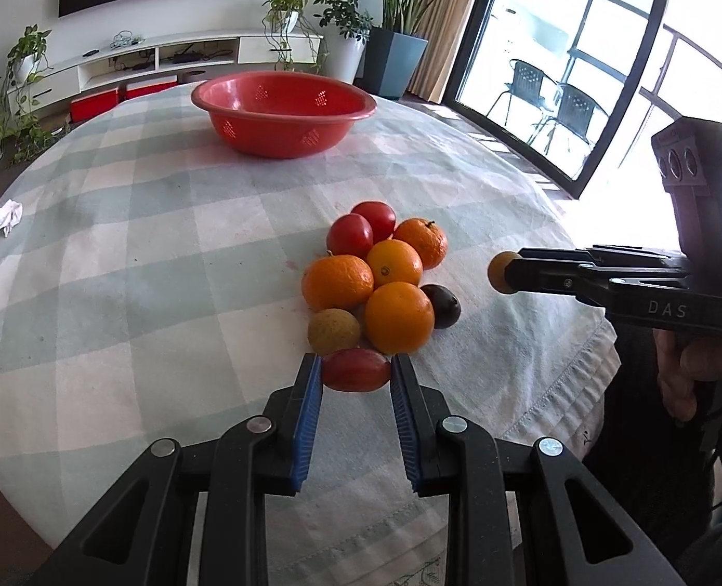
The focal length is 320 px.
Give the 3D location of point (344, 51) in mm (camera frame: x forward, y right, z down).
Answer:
(1652, -101, -1562)

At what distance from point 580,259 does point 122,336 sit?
0.900 ft

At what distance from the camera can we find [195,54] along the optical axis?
1385 mm

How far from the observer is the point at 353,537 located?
105mm

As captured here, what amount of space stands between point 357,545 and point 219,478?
0.085 metres

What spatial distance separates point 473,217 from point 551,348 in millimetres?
149

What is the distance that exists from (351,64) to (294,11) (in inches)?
22.09

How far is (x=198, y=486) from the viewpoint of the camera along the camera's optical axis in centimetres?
6.2

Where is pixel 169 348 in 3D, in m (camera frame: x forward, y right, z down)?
(0.144, -0.099, 0.030)

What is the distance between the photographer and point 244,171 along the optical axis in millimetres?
260

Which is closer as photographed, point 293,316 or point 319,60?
point 293,316

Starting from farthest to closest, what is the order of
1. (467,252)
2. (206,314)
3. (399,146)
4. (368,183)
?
(399,146), (368,183), (467,252), (206,314)

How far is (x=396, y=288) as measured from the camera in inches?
6.39

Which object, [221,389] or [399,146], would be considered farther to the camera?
[399,146]

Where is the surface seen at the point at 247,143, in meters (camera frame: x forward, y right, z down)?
(0.256, -0.103, -0.136)

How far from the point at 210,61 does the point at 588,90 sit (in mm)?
2517

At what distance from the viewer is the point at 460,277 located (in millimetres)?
231

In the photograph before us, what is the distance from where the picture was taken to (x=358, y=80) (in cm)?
210.4

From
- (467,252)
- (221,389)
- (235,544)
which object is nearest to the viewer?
(235,544)

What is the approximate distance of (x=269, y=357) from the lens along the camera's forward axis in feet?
0.515

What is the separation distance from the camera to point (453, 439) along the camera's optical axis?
7.4 centimetres

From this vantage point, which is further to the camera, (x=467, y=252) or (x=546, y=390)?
(x=467, y=252)

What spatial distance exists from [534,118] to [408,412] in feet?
8.938
